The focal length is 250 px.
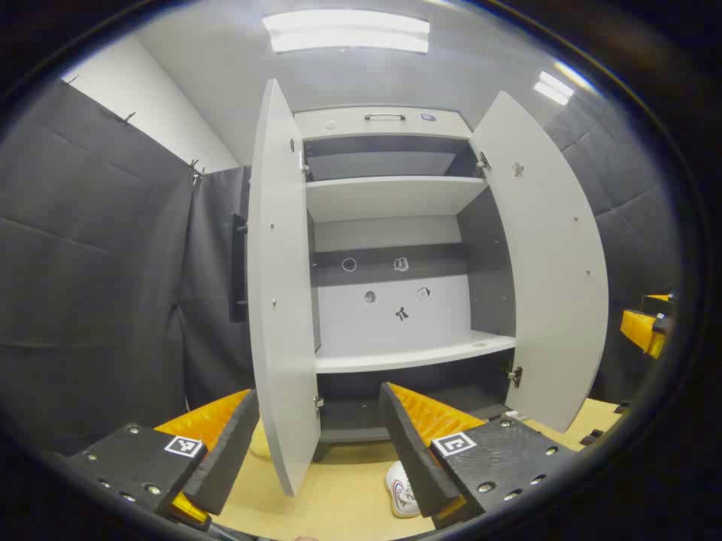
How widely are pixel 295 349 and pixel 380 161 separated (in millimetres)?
763

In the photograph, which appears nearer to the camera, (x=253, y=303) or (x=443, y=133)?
(x=253, y=303)

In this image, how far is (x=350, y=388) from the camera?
745 mm

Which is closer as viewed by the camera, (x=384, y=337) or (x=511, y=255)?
(x=511, y=255)

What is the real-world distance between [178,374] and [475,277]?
127.5 cm

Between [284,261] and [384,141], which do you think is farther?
[384,141]

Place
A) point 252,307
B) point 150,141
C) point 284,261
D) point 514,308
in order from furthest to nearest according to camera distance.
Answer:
point 150,141 > point 514,308 > point 284,261 > point 252,307

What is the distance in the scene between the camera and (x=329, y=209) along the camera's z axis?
77.4 cm

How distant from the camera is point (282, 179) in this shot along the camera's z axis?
14.70 inches

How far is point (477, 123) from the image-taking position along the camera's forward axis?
1.971 ft

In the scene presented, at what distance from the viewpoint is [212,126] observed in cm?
169.2

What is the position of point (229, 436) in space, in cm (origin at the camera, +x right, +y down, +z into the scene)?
(-6.0, 9.6, 7.9)

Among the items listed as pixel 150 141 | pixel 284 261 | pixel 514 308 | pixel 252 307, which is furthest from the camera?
pixel 150 141

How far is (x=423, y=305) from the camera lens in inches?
32.51

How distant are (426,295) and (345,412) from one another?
1.714ft

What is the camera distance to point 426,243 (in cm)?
86.9

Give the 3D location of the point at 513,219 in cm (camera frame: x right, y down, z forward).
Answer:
(42.6, -15.7, 55.2)

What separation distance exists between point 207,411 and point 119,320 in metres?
0.960

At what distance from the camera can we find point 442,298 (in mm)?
832

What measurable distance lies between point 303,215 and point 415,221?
497 mm

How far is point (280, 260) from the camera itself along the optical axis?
13.20 inches

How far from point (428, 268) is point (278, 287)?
2.105 feet

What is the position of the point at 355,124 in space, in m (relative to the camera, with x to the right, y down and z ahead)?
(0.006, -0.532, 0.641)
